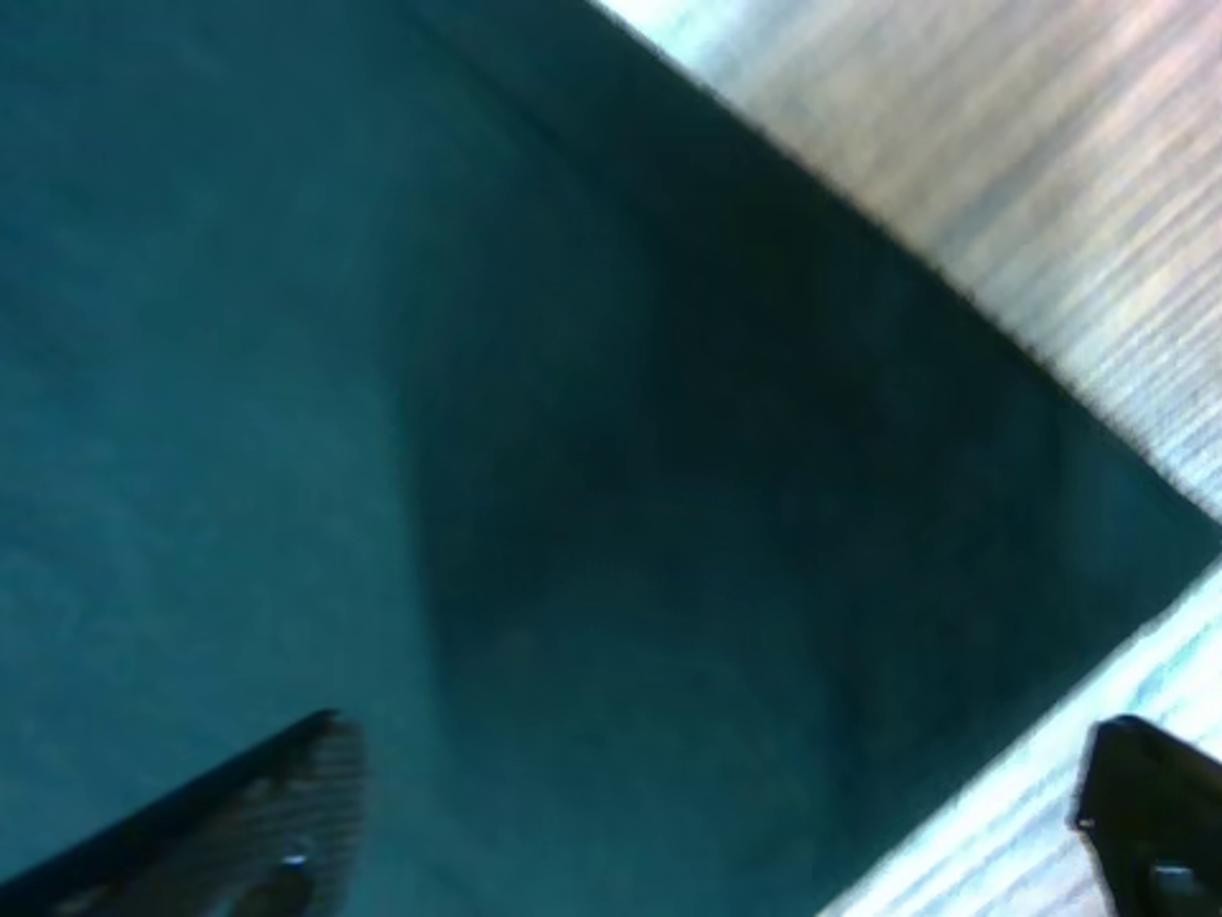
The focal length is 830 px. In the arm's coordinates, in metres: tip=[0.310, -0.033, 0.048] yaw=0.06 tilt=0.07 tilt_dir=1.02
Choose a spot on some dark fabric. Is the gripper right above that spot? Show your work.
Dark fabric: at (467, 429)
Going straight down, the gripper lands at: (711, 538)
Offset right in the image ≈ -0.041 m
Offset up in the image ≈ 0.020 m
Image right, in the arm's axes = (cos(yaw), sin(yaw)) = (cos(0.06), sin(0.06)) = (0.998, 0.060)
Image up, in the arm's axes = (-sin(yaw), cos(yaw)) = (-0.060, 0.998)
Move = offset right × image right + offset up × image up = -0.041 × (0.998, 0.060) + 0.020 × (-0.060, 0.998) = (-0.042, 0.018) m
Goal = tip + move = (0.310, -0.033) + (-0.042, 0.018) = (0.268, -0.015) m
Distance to move = √((-0.042)² + 0.018²) = 0.046 m
Lined up (within 0.02 m)? 0.046 ≥ 0.02, so no
